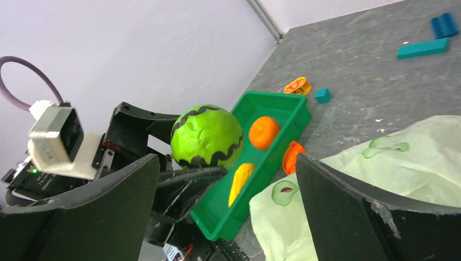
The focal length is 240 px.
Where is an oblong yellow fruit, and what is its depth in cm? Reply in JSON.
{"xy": [241, 179], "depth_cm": 52.8}
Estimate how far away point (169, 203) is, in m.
0.245
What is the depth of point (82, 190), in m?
0.088
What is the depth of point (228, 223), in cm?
47.5
